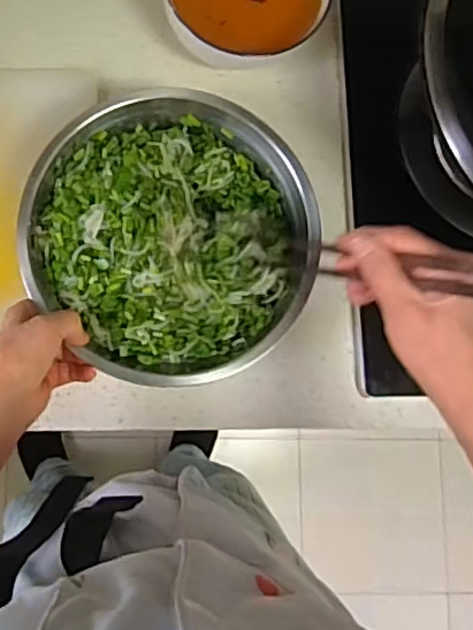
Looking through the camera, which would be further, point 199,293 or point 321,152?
point 321,152

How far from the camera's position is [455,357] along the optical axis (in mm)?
403

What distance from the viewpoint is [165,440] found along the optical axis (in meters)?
1.401

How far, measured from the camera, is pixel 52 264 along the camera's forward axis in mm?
519

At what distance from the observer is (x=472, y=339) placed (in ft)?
1.319

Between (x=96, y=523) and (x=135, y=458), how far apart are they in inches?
37.90

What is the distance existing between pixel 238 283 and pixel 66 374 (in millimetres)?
158

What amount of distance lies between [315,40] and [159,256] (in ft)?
0.995

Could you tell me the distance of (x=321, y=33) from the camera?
656 mm

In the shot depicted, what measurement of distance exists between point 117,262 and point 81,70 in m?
0.226

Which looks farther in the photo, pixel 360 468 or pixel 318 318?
pixel 360 468

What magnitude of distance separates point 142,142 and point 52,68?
0.145 metres

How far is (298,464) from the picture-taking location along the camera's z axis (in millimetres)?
1473

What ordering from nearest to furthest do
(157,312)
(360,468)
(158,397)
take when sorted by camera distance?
(157,312)
(158,397)
(360,468)

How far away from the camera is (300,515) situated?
4.825 feet

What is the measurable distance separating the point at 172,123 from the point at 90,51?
0.135 metres

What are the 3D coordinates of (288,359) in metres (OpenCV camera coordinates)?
(0.044, 0.038, 0.642)

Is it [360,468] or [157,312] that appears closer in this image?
[157,312]

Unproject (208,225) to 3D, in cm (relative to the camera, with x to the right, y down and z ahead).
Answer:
(-2.6, -7.9, 55.6)

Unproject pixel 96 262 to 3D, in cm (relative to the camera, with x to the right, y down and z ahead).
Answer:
(-11.5, -4.5, 51.7)

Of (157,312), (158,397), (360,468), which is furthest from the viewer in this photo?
(360,468)

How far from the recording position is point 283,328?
0.547 m

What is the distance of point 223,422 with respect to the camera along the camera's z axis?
24.61 inches
